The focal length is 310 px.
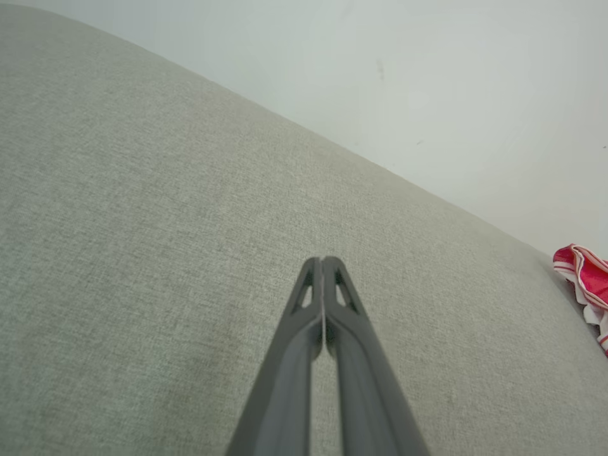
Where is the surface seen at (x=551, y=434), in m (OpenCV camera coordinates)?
(0.171, 0.143, 0.205)

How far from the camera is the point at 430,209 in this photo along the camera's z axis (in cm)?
36.0

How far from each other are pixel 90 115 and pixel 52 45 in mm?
130

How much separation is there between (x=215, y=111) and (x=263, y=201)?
0.440ft

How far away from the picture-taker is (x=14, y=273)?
13.4 centimetres

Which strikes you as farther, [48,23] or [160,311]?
[48,23]

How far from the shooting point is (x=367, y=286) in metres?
0.219

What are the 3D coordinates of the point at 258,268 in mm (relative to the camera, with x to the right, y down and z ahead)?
(-27, 24, 189)

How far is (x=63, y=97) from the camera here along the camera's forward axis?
0.224 metres

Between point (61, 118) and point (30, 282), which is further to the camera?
point (61, 118)

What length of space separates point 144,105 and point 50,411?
226 millimetres

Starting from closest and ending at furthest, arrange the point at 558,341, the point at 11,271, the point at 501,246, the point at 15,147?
1. the point at 11,271
2. the point at 15,147
3. the point at 558,341
4. the point at 501,246

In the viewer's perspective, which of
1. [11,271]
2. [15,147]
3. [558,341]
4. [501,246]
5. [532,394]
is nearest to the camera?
[11,271]

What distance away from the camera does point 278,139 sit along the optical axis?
1.053 feet

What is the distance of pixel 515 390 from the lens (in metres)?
0.216

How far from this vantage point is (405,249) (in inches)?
10.71

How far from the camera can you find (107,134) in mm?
213

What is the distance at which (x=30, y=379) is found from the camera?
0.120 meters

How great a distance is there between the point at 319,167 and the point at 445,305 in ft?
0.564

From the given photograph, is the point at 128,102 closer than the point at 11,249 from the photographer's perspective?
No

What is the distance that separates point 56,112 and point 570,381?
17.53 inches

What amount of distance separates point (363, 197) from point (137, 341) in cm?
22.7

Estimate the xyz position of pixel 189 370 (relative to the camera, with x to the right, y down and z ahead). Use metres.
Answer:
(-0.051, 0.064, 0.142)
